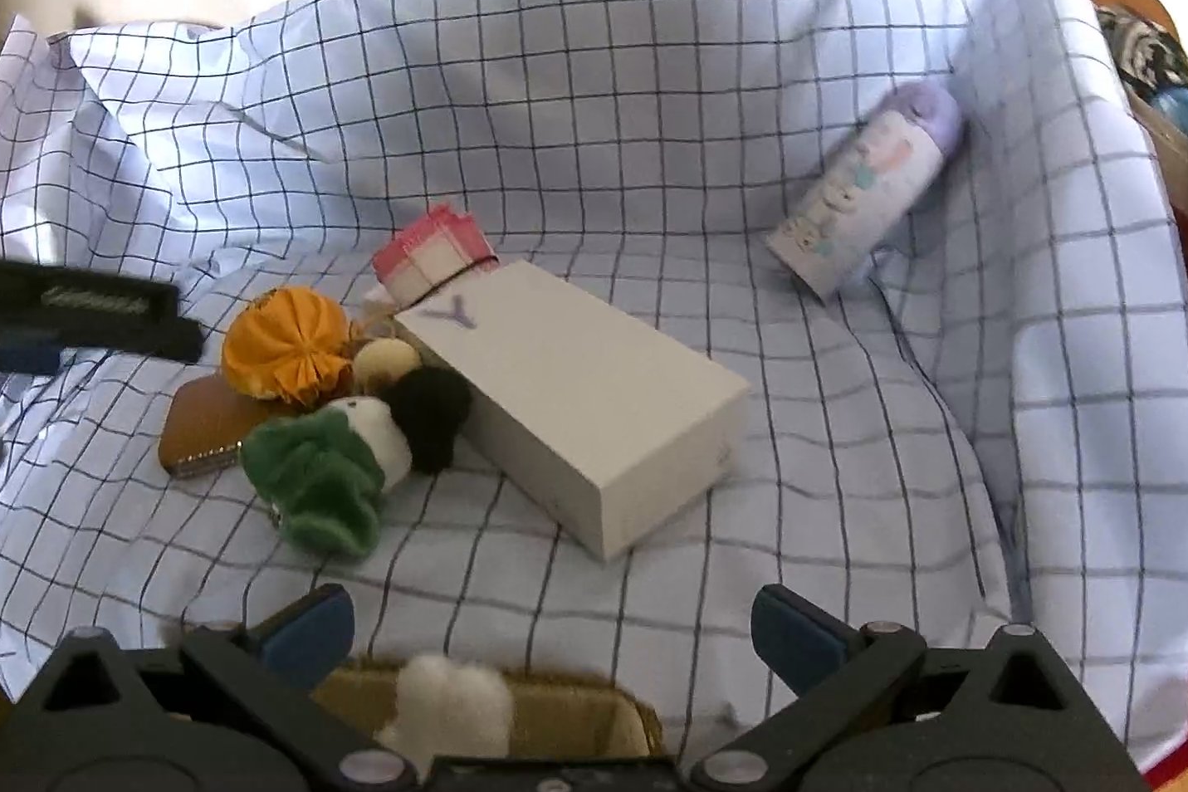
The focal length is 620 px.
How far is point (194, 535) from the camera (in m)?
0.29
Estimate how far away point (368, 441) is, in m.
0.27
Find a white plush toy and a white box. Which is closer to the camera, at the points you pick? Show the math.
White plush toy: pixel (456, 701), depth: about 21.2 cm
White box: pixel (584, 390), depth: about 27.2 cm
Depths: 21.2 < 27.2
Closer to the camera: white plush toy
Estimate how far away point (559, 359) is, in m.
0.29
